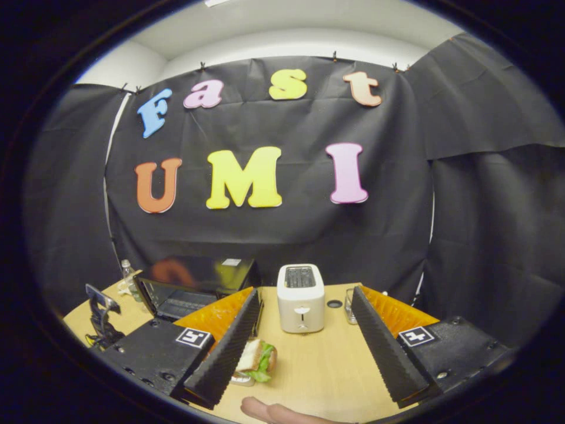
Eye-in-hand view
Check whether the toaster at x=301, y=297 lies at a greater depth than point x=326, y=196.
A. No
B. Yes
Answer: A
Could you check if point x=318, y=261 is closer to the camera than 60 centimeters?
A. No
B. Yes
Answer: A
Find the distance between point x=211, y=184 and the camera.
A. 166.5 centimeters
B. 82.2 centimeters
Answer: B
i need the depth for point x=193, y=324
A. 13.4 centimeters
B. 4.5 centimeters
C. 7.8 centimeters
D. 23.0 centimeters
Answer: C
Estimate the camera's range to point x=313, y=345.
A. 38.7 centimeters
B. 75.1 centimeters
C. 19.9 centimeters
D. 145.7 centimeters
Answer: A
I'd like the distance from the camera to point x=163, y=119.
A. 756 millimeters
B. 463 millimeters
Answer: A
